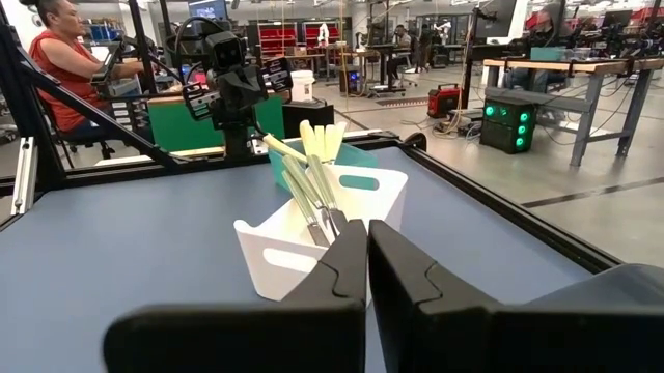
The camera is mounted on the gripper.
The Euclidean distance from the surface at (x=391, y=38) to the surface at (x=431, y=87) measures 96cm.
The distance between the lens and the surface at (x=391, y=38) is 514cm.
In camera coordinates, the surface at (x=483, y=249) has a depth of 41cm.
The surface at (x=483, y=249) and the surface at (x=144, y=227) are 47cm apart.
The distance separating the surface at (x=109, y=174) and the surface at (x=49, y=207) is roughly 13cm.
